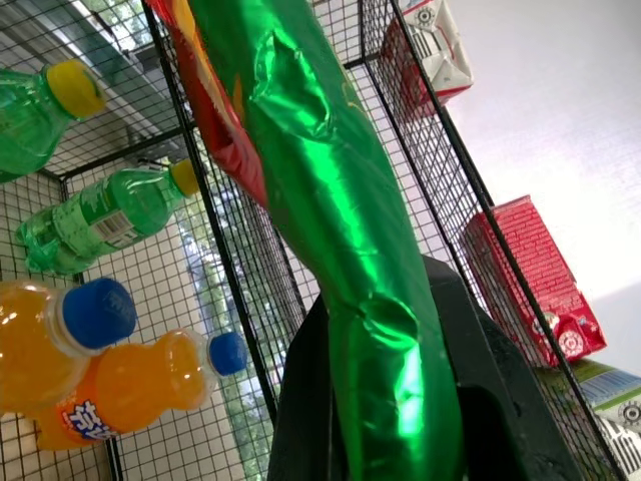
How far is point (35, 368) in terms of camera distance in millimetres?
192

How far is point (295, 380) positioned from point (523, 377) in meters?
0.04

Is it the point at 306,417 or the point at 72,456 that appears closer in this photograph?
the point at 306,417

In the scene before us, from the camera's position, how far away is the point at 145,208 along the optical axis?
13.00 inches

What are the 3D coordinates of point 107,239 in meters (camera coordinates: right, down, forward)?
(-0.181, -0.002, 0.337)

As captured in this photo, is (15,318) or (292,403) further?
(15,318)

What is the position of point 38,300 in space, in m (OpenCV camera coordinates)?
(-0.141, 0.029, 0.195)

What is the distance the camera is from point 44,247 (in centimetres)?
33.5

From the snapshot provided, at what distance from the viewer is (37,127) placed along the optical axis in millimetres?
243

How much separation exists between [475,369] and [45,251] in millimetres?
378

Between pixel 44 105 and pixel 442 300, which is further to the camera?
pixel 44 105

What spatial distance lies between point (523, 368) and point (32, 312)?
219mm

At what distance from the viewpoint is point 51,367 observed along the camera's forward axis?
0.20m

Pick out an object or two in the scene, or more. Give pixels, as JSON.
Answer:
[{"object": "shiny green foil", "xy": [340, 199]}]

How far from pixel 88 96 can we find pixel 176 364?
0.597 ft

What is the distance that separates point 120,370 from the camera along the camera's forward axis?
259 mm

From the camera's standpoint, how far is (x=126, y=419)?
26.2cm

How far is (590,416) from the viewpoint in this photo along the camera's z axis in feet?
0.64
